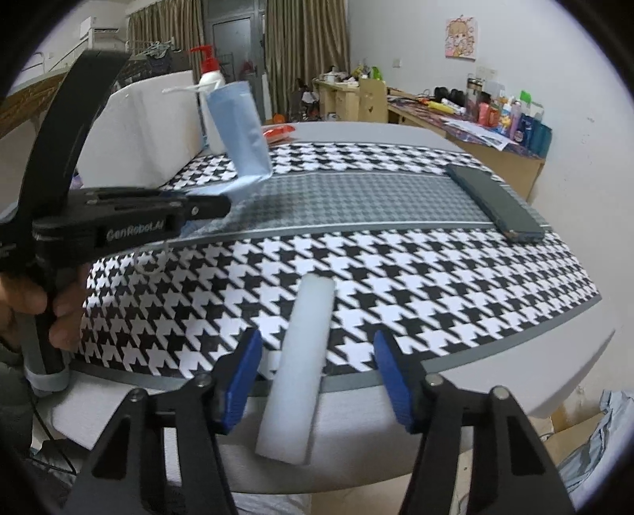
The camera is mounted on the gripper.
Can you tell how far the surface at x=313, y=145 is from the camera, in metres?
0.352 m, roughly.
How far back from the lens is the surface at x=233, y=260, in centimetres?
The surface at x=233, y=260 sits about 17.6 cm away.
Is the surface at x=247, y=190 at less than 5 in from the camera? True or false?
false
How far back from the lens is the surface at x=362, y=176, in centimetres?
26.9 cm, roughly.
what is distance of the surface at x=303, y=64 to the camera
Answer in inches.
Approximately 100.3 in.
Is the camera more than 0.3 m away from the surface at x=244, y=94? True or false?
false
